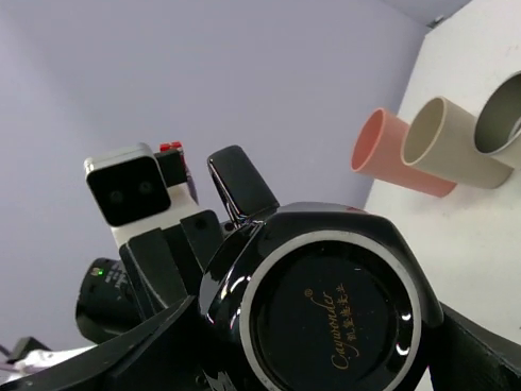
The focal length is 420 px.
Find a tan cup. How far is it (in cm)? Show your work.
Location: (439, 149)
Edge pixels: (450, 179), (472, 115)
Size in the image = sqrt((472 - 450)^2 + (179 - 115)^2) = 68 px
Actual size ≈ 6.8 cm
Distance from the camera = focal length * actual size / size in the image = 420 * 6.8 / 68 = 42.0 cm
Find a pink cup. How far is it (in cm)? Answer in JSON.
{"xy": [377, 157], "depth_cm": 50.3}
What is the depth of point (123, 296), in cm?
32.5
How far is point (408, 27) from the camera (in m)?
0.853
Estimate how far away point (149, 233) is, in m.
0.243
